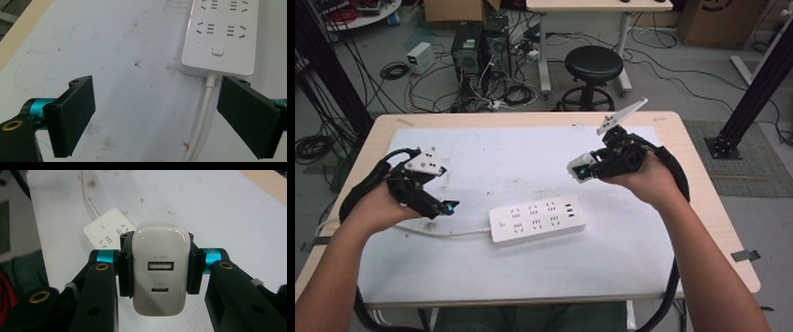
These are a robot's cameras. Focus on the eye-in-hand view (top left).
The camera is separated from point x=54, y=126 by 69 mm.
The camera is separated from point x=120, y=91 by 237 mm.
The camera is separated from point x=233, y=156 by 183 mm.
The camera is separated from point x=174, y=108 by 215 mm.
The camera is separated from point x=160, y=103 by 220 mm.
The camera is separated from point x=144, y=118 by 217 mm.
